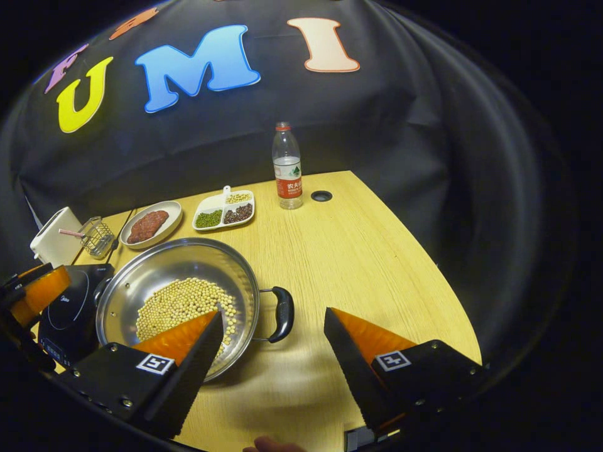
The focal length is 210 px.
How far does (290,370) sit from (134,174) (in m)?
0.732

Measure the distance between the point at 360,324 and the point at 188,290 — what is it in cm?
28.9

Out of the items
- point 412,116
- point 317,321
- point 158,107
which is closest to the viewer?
point 317,321

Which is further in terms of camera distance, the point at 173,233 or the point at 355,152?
the point at 355,152

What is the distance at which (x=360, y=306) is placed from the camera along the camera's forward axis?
0.268 m

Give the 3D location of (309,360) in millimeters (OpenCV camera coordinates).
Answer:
(19, 191, 200)

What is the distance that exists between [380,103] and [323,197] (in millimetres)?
412

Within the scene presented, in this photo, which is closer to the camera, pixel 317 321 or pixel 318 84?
pixel 317 321

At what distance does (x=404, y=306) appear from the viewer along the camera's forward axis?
10.24 inches

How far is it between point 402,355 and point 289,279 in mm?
261

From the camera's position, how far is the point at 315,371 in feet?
0.609

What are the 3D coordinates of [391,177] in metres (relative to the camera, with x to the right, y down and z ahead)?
(0.328, -0.194, 0.657)

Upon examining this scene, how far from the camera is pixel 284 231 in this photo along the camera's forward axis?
422mm

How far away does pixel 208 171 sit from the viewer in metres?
0.545

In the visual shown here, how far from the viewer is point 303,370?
0.617 ft

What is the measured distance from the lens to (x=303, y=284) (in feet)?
1.016

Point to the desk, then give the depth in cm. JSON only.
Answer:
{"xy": [363, 263], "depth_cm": 33.9}

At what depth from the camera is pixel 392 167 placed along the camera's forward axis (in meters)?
0.636
